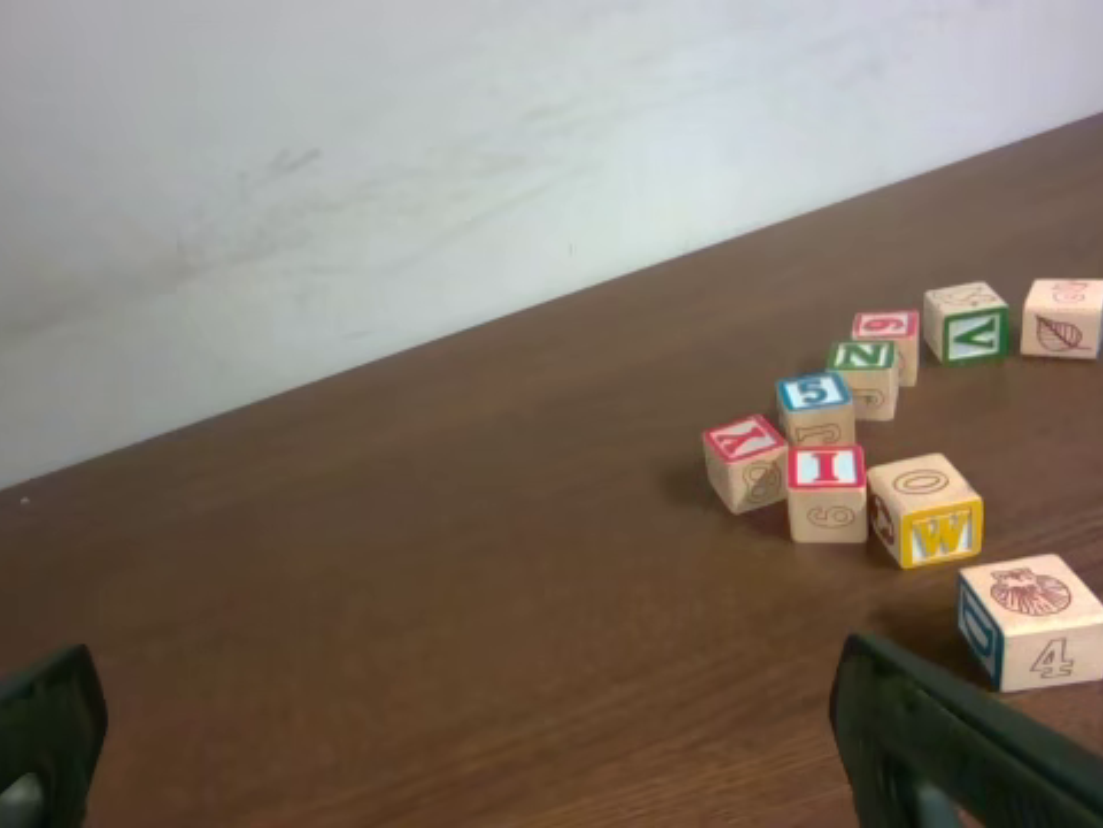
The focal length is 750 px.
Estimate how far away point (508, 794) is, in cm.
26.8
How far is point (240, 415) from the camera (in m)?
0.631
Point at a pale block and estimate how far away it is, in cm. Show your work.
Location: (1035, 622)
Edges: (1026, 559), (1045, 687)
Size in pixels = sqrt((1045 - 1026)^2 + (687 - 559)^2) = 129 px
Actual size ≈ 4.1 cm
Depth = focal length * actual size / size in pixels = 750 * 4.1 / 129 = 23.8 cm
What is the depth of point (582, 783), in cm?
26.3
